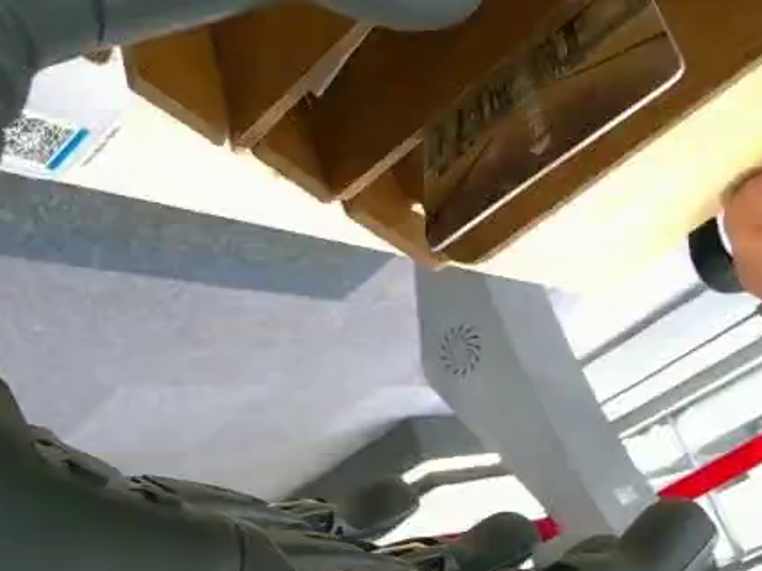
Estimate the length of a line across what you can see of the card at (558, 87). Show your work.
Actual size ≈ 5.6 cm
Opposite edges: (422, 188), (660, 14)
Size in pixels = √((660 - 422)² + (188 - 14)²) = 295 px
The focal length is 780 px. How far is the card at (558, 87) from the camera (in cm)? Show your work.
Depth = focal length × actual size / size in pixels = 780 × 5.6 / 295 = 14.8 cm
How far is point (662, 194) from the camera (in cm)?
54.5
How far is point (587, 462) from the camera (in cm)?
122.6
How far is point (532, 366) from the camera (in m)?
1.312
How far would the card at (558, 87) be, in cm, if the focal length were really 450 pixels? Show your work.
Depth = focal length × actual size / size in pixels = 450 × 5.6 / 295 = 8.5 cm
